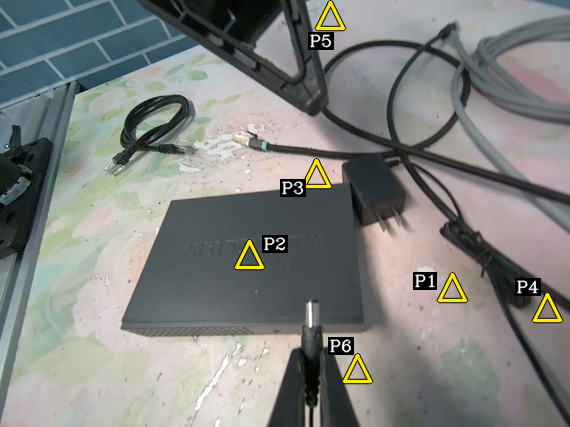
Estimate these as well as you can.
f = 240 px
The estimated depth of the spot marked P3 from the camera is 0.237 metres.
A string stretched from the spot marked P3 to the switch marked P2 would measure 0.105 metres.
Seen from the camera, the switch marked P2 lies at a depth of 0.177 metres.
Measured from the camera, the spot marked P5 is 0.452 metres away.
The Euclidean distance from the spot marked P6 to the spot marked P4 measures 0.121 metres.
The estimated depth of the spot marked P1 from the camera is 0.149 metres.
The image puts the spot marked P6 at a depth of 0.139 metres.
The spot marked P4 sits 0.129 metres from the camera.
